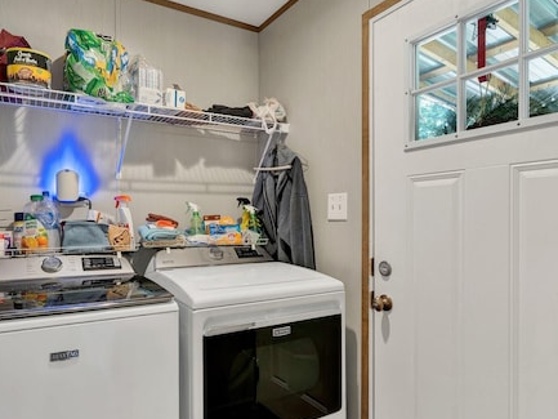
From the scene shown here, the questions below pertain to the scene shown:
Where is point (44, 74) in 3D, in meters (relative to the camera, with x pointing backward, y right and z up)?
(-1.53, -1.00, 0.57)

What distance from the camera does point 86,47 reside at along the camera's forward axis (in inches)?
64.2

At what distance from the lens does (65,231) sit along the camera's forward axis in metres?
1.67

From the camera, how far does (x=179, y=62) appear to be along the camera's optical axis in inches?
85.7

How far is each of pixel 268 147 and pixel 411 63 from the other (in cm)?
94

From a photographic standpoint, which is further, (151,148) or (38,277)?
(151,148)

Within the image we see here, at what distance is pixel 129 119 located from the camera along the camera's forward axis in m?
1.85

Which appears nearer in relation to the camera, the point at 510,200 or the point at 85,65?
the point at 510,200

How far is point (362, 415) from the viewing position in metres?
1.67

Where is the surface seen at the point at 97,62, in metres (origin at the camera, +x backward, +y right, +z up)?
(-1.65, -0.82, 0.66)

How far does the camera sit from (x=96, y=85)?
1.62m

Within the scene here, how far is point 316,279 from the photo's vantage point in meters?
1.70

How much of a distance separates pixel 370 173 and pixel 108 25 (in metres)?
1.57

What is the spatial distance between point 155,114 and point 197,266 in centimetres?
81

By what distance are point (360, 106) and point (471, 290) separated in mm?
922

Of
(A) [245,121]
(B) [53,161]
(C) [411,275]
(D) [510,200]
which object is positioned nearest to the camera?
(D) [510,200]

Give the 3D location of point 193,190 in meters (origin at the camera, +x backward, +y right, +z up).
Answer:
(-2.20, -0.51, 0.11)

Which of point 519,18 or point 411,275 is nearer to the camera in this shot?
point 519,18

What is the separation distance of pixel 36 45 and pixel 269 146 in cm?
131

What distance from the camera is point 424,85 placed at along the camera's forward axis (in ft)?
5.06

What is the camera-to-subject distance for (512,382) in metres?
1.21

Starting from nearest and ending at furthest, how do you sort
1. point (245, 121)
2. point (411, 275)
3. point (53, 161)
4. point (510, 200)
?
point (510, 200), point (411, 275), point (53, 161), point (245, 121)

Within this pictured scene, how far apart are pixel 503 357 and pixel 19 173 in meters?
2.12
